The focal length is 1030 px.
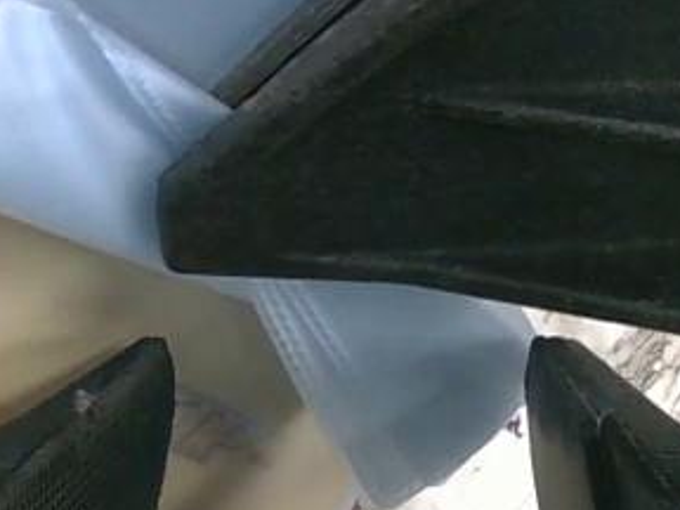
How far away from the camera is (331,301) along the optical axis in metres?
0.138

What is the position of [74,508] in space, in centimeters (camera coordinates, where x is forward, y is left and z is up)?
(10.3, 2.6, -2.5)

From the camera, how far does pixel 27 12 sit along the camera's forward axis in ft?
0.415

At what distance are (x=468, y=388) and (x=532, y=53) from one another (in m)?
0.060

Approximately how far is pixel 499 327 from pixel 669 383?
110 mm

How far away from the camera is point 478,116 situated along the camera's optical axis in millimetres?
103

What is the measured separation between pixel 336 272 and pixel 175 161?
0.026 meters

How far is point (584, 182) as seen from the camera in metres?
0.110

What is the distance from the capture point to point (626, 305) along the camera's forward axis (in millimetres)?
112

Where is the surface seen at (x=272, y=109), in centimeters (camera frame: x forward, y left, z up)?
(10.5, 0.7, 1.5)

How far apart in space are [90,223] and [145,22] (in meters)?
0.035

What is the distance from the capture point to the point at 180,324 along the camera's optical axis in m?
0.158

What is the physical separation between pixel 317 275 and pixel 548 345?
3.9 centimetres

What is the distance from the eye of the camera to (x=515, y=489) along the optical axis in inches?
8.50

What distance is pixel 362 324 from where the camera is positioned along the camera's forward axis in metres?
0.140

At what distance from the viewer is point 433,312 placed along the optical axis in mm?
144

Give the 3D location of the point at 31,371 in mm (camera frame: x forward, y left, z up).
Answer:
(149, 44, -17)

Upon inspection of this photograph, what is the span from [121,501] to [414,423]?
4.2 centimetres
